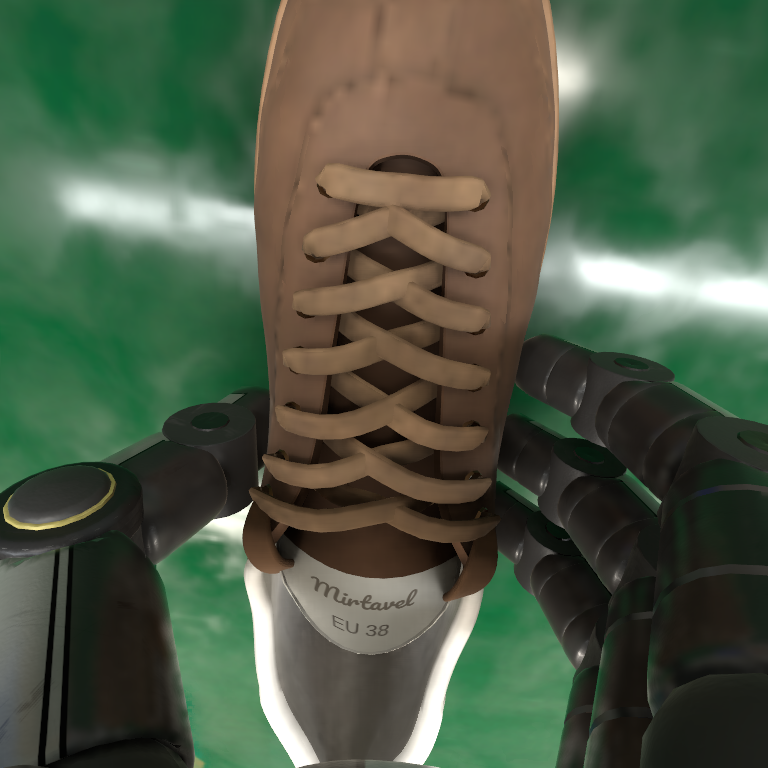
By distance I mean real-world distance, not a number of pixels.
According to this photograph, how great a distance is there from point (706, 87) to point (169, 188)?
185mm

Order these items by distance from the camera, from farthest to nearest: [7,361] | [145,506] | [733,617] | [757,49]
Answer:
1. [7,361]
2. [757,49]
3. [145,506]
4. [733,617]

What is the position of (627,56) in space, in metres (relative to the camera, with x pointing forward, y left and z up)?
(0.138, -0.077, 0.104)

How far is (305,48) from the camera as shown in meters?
0.101

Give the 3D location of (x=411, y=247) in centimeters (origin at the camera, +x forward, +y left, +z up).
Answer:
(9.8, -0.6, 3.1)

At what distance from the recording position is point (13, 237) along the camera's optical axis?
0.170 m

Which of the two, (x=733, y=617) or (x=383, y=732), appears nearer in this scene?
(x=733, y=617)

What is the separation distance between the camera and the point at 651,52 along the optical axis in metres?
0.137

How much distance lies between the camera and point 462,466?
4.06 inches

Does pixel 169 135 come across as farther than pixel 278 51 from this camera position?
Yes

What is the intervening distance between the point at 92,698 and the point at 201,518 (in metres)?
0.056

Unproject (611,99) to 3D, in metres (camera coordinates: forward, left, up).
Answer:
(0.143, -0.075, 0.093)

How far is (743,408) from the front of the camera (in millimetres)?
186

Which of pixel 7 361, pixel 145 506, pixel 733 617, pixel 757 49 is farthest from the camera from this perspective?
pixel 7 361

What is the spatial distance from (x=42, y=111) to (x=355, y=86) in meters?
0.128

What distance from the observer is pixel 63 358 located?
7.51 inches

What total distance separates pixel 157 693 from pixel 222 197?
5.98 inches

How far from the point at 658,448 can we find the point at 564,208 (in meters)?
0.100

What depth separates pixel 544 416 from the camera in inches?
7.55

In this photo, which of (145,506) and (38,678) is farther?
(145,506)

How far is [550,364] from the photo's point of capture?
0.427 ft

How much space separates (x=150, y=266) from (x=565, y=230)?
160mm

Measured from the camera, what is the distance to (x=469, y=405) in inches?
4.07
